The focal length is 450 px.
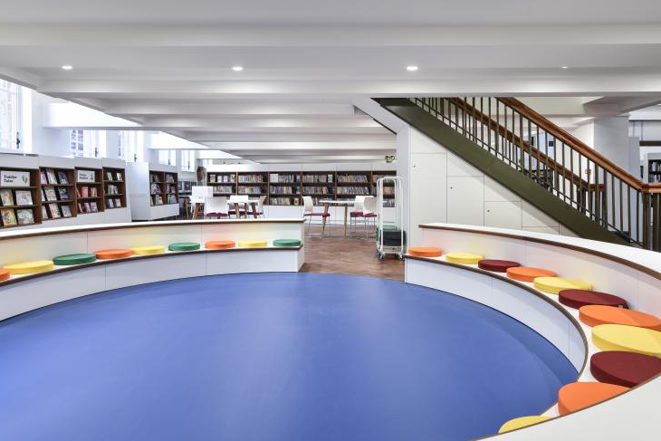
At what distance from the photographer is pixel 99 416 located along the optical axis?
2.49 meters

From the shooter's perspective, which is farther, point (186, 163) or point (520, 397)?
point (186, 163)

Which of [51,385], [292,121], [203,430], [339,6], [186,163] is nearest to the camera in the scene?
[203,430]

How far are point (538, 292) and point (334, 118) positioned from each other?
7.81m

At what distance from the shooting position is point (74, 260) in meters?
5.26

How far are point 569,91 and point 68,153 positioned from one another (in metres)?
12.6

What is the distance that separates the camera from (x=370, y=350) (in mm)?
3575

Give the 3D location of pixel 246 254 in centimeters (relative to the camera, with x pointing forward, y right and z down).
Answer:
(687, -129, 51)

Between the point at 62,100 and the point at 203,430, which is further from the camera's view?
the point at 62,100

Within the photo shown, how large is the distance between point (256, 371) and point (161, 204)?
1461cm

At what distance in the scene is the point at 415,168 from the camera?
7992 mm

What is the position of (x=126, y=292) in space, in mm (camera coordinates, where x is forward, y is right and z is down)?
(5605, -2565, 910)

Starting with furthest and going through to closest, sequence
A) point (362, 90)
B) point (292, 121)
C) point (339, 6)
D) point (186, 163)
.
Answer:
point (186, 163) > point (292, 121) > point (362, 90) > point (339, 6)

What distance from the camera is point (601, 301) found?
3.33 metres

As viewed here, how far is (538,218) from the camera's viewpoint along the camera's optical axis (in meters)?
7.61

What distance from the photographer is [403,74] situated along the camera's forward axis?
6744 mm

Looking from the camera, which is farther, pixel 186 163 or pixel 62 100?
pixel 186 163

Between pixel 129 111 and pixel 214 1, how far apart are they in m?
5.78

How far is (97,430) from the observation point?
7.65ft

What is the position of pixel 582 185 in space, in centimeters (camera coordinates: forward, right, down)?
(758, 424, -59)

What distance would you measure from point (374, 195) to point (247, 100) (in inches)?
295

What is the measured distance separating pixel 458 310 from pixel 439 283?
3.28 feet

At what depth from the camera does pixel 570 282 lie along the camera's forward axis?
154 inches
